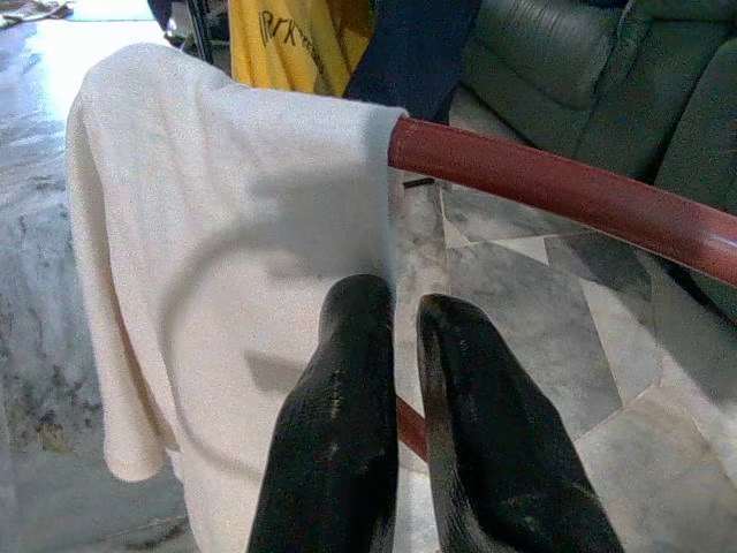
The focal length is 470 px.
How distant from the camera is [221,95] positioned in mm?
110

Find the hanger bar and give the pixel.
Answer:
[552,191]

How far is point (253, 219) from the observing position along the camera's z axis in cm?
11.8

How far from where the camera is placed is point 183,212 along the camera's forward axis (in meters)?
0.130

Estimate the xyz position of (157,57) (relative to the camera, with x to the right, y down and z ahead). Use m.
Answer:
(-0.054, -0.056, 0.116)

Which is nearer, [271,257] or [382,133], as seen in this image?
[382,133]

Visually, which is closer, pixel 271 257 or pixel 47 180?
pixel 271 257

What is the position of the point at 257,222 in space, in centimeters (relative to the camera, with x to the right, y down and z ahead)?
(-2.9, -1.4, 11.8)

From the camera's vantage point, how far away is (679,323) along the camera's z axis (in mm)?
1005

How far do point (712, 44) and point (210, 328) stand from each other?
111.2 centimetres

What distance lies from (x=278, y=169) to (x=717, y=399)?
1083 millimetres

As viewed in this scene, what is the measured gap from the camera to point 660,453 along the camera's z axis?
0.814m

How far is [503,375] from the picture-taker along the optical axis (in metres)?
0.069

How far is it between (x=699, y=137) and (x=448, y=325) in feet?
3.615

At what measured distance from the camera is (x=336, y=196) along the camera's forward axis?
10.2 cm

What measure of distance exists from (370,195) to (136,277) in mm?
92

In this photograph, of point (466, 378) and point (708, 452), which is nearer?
point (466, 378)

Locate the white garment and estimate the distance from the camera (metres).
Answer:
(207, 264), 0.133 metres

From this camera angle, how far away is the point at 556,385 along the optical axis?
0.890 m
